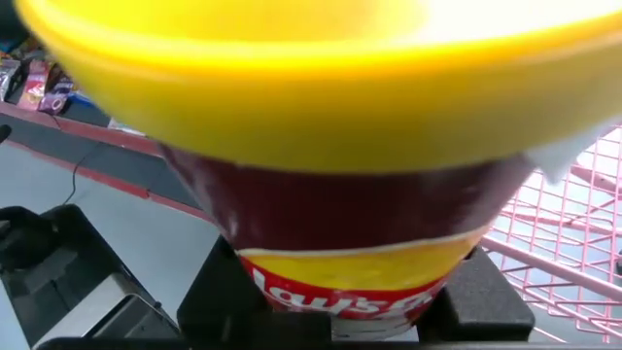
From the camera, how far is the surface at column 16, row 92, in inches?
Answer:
40.5
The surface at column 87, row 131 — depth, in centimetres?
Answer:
84.4
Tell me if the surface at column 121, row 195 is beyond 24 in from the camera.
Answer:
Yep.
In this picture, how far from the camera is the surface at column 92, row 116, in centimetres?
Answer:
82.8
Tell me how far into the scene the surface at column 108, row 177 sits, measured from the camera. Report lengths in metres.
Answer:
1.302
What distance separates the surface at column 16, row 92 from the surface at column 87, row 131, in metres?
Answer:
0.431
